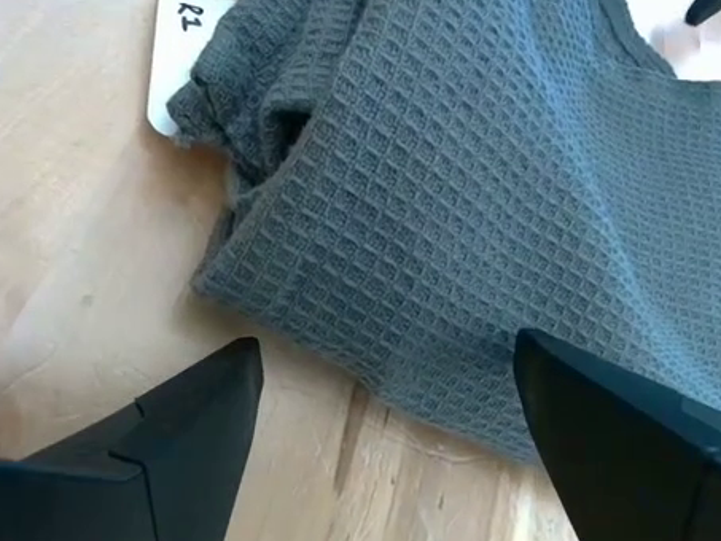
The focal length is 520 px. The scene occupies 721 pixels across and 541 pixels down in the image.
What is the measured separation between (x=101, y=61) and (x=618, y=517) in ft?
0.42

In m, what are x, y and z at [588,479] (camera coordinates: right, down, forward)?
(0.035, 0.033, 0.082)

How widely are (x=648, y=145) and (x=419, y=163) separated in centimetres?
12.4

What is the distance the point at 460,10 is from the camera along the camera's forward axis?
99 millimetres

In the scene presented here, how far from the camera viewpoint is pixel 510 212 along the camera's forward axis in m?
0.11

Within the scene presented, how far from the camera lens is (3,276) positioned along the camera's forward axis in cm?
8.9

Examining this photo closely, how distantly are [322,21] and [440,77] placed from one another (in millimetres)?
27

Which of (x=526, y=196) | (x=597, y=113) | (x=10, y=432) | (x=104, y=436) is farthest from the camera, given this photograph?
(x=597, y=113)

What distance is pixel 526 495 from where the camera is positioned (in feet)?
0.47

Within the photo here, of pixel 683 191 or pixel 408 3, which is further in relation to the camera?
pixel 683 191

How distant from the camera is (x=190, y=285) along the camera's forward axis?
0.349 ft

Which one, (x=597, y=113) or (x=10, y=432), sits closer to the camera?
(x=10, y=432)

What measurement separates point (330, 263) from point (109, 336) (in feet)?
0.15

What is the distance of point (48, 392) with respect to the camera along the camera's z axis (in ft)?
0.29

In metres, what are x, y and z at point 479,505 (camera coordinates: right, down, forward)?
(0.030, 0.060, 0.133)

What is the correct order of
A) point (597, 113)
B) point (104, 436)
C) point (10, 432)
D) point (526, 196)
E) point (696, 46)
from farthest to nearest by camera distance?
point (696, 46) > point (597, 113) > point (526, 196) > point (10, 432) > point (104, 436)

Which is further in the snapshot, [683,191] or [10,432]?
[683,191]

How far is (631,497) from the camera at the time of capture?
2.84 inches

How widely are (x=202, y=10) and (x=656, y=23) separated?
251mm

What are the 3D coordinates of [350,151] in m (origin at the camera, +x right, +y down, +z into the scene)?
(-0.002, -0.022, 0.095)

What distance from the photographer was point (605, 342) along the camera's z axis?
0.12m

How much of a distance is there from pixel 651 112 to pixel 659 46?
0.11m

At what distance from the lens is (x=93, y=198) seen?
0.10 m
